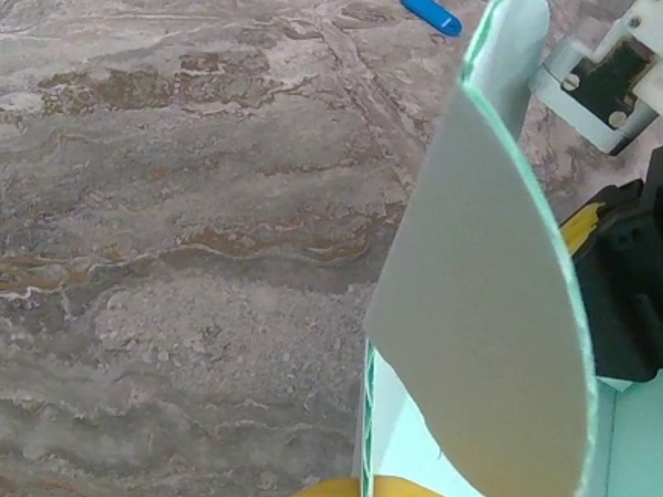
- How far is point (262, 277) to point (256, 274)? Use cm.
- 0.3 cm
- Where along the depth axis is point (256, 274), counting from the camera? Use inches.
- 9.9 in
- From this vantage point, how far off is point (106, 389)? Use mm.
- 203 mm
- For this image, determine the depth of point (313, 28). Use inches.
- 14.8 in
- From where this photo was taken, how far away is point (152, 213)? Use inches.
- 10.0 in
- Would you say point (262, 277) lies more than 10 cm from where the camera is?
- yes
